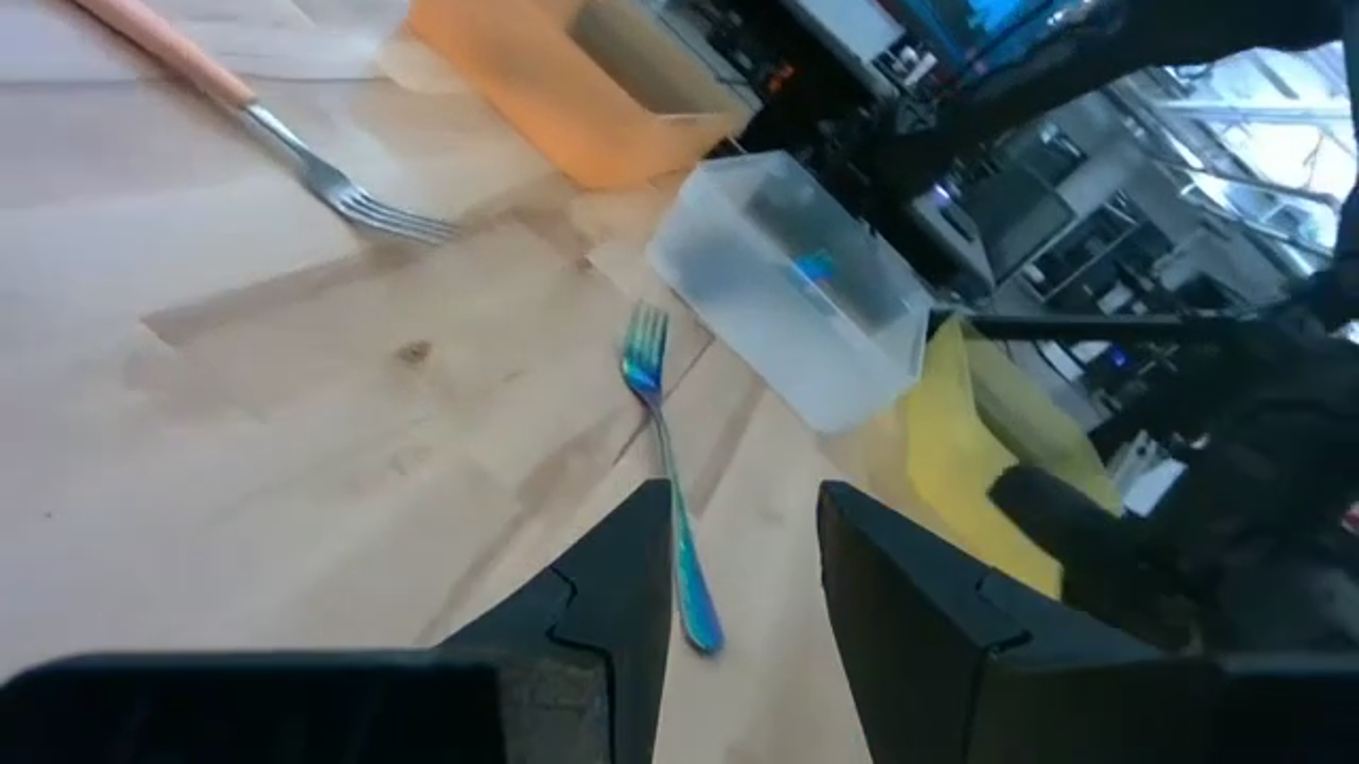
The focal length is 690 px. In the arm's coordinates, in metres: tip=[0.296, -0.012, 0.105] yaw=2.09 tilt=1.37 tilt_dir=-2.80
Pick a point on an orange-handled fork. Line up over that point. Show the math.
Orange-handled fork: pixel (196, 71)
Spot straight below the gripper: below the image
Error right in the image ≈ -0.172 m
Error up in the image ≈ 0.209 m
Image right, in the arm's axes = (cos(yaw), sin(yaw)) = (cos(2.09), sin(2.09)) = (-0.496, 0.868)
Image up, in the arm's axes = (-sin(yaw), cos(yaw)) = (-0.868, -0.496)
Move = error right × image right + error up × image up = -0.172 × (-0.496, 0.868) + 0.209 × (-0.868, -0.496) = (-0.096, -0.253) m
New position = tip + move = (0.296, -0.012) + (-0.096, -0.253) = (0.200, -0.265) m
Length of the move = √((-0.096)² + (-0.253)²) = 0.271 m
Already lined up (within 0.02 m)? 0.271 ≥ 0.02, so no
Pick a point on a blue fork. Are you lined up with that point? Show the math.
Blue fork: pixel (644, 342)
Spot straight below the gripper: below the image
Error right in the image ≈ 0.047 m
Error up in the image ≈ 0.233 m
Image right, in the arm's axes = (cos(yaw), sin(yaw)) = (cos(2.09), sin(2.09)) = (-0.496, 0.868)
Image up, in the arm's axes = (-sin(yaw), cos(yaw)) = (-0.868, -0.496)
Move = error right × image right + error up × image up = 0.047 × (-0.496, 0.868) + 0.233 × (-0.868, -0.496) = (-0.226, -0.075) m
New position = tip + move = (0.296, -0.012) + (-0.226, -0.075) = (0.070, -0.087) m
Length of the move = √((-0.226)² + (-0.075)²) = 0.238 m
Lined up (within 0.02 m)? 0.238 ≥ 0.02, so no
